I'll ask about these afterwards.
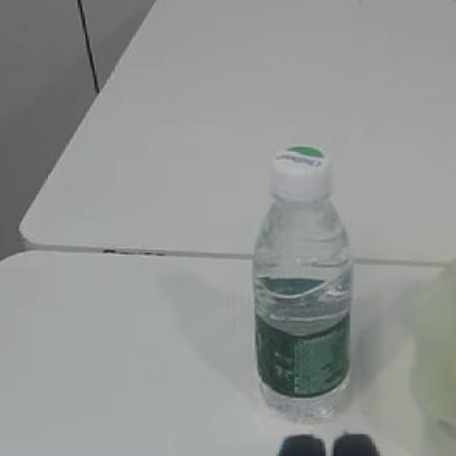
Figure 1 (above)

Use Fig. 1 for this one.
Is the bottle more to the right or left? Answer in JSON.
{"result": "right"}
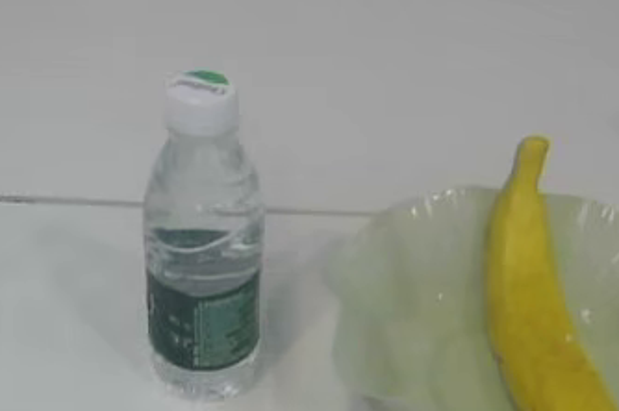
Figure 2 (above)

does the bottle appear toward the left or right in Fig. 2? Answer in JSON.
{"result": "left"}
